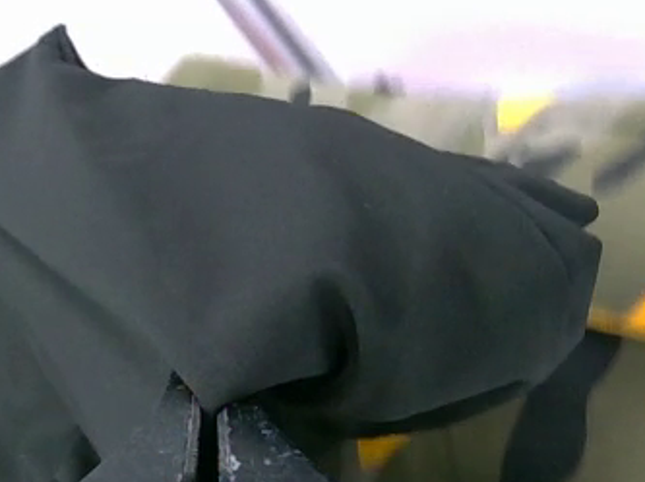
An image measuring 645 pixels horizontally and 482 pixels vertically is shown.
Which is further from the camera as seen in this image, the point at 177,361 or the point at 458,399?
the point at 458,399

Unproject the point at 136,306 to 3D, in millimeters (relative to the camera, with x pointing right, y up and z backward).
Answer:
(-36, -13, -145)

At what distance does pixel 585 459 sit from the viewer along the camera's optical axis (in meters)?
0.23

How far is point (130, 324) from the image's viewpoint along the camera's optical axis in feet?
0.49

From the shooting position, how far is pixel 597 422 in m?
0.23

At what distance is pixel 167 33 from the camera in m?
0.53

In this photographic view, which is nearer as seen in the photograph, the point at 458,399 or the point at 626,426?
the point at 458,399

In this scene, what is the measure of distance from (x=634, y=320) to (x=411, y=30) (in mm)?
267

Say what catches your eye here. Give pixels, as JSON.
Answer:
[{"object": "trousers", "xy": [186, 233]}]

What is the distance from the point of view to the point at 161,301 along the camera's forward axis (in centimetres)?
14.3

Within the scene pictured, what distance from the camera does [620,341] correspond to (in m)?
0.24

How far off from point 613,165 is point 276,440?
21.1 cm

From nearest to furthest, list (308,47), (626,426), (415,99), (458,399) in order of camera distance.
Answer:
(458,399), (626,426), (415,99), (308,47)

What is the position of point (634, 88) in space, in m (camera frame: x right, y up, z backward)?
(0.140, 0.069, -0.367)

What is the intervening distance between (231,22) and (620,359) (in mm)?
408

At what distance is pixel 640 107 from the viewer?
0.975ft

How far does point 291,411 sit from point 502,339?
1.97 inches

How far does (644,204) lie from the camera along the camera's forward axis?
261mm
